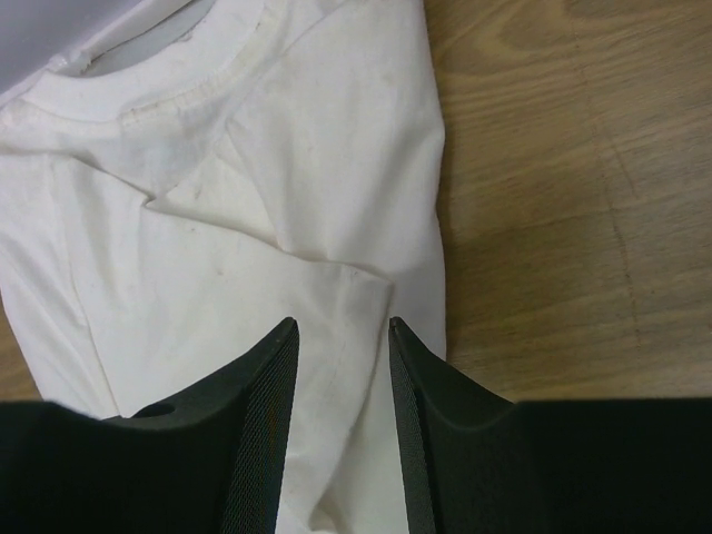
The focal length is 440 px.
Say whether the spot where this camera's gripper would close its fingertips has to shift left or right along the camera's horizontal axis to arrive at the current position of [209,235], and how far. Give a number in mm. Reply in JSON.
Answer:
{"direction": "left", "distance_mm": 61}

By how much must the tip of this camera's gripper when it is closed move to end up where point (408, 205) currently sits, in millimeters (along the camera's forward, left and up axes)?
(9, -24, 43)

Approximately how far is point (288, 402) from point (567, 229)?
0.107m

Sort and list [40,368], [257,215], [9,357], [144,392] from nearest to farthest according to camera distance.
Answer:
[257,215], [144,392], [40,368], [9,357]

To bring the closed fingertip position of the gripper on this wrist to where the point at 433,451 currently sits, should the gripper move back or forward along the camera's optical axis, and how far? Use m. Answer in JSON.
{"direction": "back", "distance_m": 0.086}

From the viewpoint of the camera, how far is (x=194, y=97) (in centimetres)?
18.8

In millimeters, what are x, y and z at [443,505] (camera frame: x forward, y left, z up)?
(64, -12, -35)

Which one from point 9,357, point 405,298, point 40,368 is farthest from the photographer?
point 9,357

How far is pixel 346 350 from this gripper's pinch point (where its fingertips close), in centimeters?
3.8

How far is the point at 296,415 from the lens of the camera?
0.191 m

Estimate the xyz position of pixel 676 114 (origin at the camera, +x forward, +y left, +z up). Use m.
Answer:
(0.130, -0.096, 0.047)

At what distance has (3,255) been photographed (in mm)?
254

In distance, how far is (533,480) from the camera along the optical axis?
0.113 ft

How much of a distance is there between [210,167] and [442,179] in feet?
0.338

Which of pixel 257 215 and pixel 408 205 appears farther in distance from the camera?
pixel 257 215

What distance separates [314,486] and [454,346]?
0.091 metres

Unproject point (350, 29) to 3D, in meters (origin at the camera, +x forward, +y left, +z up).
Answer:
(0.138, 0.003, 0.076)

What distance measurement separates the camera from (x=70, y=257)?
23.4 cm

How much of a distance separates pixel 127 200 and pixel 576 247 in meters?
0.200

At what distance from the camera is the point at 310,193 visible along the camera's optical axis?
16.7cm

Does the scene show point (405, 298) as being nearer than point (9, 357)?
Yes

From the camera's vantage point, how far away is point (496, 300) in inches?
6.32

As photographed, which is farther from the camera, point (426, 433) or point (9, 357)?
point (9, 357)

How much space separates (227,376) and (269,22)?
0.455 feet

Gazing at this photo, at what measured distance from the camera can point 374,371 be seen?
0.178 meters

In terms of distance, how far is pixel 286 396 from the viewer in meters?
0.121

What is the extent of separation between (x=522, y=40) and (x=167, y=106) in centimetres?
14.7
